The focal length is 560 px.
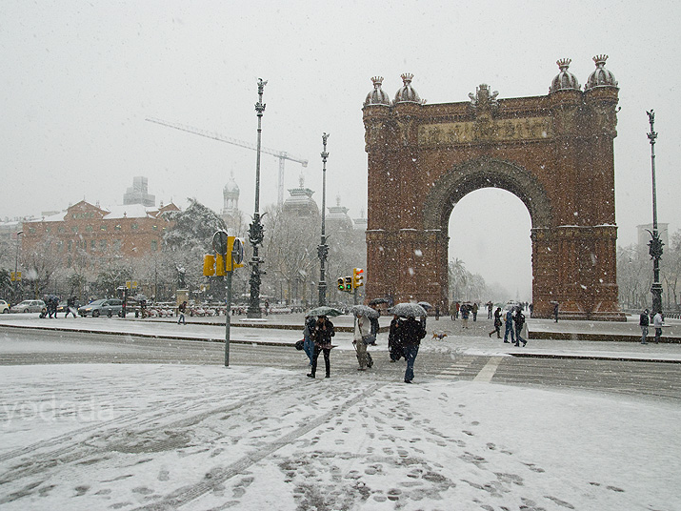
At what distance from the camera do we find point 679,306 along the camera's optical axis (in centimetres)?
6356

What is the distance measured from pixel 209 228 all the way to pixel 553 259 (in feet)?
137

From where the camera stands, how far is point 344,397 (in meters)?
8.77

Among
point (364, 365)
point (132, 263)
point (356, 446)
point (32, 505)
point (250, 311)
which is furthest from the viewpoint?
point (132, 263)

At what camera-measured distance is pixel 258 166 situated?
30124 millimetres

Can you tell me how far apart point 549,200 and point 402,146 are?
11.8 meters

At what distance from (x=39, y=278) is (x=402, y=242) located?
146ft

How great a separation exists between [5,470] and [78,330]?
21.9 m

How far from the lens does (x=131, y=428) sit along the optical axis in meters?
6.26

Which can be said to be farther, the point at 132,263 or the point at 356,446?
the point at 132,263

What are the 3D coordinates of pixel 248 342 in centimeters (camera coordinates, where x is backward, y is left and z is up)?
(-1995, 330, -311)

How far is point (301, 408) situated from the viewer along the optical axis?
7690 millimetres

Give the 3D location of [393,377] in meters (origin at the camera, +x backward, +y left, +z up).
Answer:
(-11.51, -1.09, -2.49)

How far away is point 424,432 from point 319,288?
2982cm

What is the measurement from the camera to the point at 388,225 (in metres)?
44.6

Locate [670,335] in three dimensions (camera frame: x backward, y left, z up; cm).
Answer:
(-2710, -1586, -383)

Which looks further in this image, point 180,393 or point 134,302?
point 134,302

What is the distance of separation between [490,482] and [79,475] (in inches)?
137

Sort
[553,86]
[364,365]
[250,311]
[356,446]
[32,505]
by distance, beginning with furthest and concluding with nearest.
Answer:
[553,86], [250,311], [364,365], [356,446], [32,505]

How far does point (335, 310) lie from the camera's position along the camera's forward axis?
11.9m

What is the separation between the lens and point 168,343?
64.8ft

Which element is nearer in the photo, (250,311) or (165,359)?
(165,359)

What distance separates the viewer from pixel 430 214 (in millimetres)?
43424
